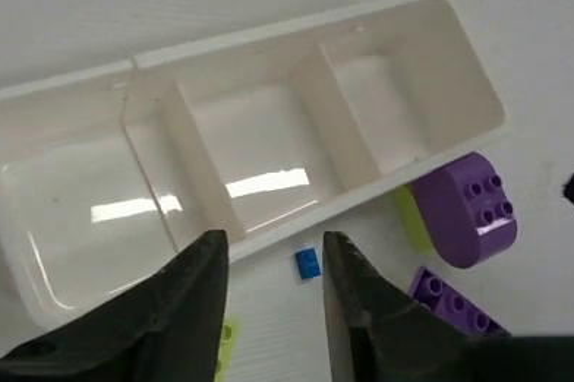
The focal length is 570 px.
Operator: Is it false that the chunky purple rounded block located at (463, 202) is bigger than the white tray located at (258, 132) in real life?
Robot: yes
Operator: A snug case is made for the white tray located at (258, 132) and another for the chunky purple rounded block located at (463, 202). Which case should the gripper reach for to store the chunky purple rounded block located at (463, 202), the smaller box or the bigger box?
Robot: the smaller box
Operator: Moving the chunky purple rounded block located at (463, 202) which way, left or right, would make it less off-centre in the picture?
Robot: left
